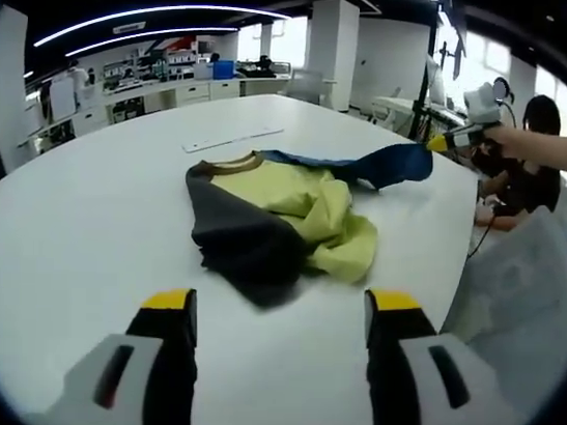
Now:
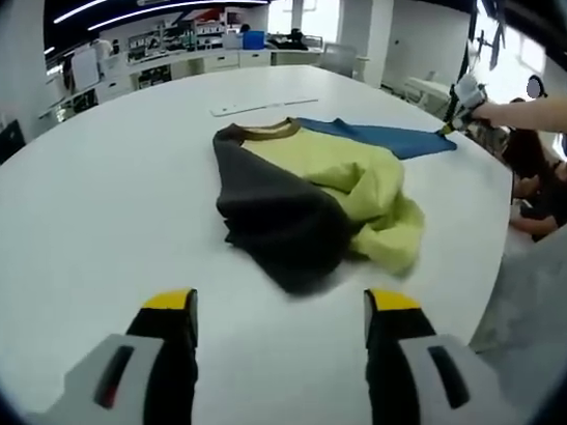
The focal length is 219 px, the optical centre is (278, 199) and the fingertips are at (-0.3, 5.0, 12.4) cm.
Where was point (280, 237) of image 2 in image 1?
[246, 260]
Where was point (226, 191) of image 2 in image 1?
[199, 223]
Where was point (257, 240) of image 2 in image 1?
[228, 263]
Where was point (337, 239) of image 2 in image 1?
[294, 259]
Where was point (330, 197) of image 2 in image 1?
[286, 223]
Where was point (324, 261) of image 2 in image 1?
[285, 278]
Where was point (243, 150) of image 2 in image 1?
[212, 186]
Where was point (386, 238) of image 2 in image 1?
[340, 254]
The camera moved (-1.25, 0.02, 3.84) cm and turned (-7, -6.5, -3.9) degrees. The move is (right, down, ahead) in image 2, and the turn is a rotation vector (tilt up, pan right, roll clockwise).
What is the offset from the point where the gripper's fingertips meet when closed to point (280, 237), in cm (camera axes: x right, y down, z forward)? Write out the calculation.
In image 1: (246, 260)
Lens distortion: too large to triangulate
Depth ≈ 18.7 cm
Right of the camera = (x - centre x) · depth / focal length = (280 - 278) · 18.7 / 219 = 0.2 cm
Down from the camera = (y - centre y) · depth / focal length = (237 - 199) · 18.7 / 219 = 3.2 cm
Offset = (right, down, depth) - fingertips = (0.2, 3.2, 18.7) - (-0.3, 5.0, 12.4) = (0.5, -1.8, 6.3) cm
Would closing now pinch that exact spot? no
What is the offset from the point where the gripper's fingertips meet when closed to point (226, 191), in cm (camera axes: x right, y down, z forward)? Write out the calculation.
In image 1: (199, 223)
Lens distortion: small
With the camera's turn undone = (199, 223) rotated by (7, 6.5, 3.9) degrees = (226, 191)
Parallax in x = 226 - 226 = 0 px, too small to triangulate
Depth ≈ 22.4 cm
Right of the camera = (x - centre x) · depth / focal length = (226 - 278) · 22.4 / 219 = -5.3 cm
Down from the camera = (y - centre y) · depth / focal length = (191 - 199) · 22.4 / 219 = -0.8 cm
Offset = (right, down, depth) - fingertips = (-5.3, -0.8, 22.4) - (-0.3, 5.0, 12.4) = (-5.0, -5.8, 10.0) cm
Would closing now pinch that exact spot? no
